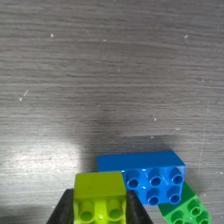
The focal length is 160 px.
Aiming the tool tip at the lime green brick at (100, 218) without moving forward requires 3 millimeters left and 3 millimeters down.
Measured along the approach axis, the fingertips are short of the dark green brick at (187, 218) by 14 millimeters.
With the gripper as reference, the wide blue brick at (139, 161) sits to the right.
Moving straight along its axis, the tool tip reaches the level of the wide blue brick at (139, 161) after 24 millimeters.
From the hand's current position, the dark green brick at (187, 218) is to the right.
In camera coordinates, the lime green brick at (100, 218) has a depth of 87 millimeters.
